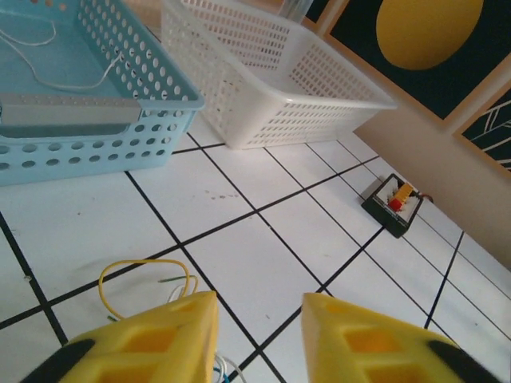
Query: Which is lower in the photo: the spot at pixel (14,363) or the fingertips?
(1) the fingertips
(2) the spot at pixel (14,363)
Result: 2
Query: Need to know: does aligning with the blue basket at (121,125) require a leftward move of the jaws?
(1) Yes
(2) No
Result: 1
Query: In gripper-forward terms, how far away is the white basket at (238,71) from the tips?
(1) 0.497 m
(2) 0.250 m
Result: 2
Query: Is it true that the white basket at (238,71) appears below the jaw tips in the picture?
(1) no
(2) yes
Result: 1
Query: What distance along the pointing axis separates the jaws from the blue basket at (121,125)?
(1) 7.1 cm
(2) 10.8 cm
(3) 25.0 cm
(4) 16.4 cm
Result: 4
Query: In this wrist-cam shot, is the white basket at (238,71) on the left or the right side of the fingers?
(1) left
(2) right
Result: 1
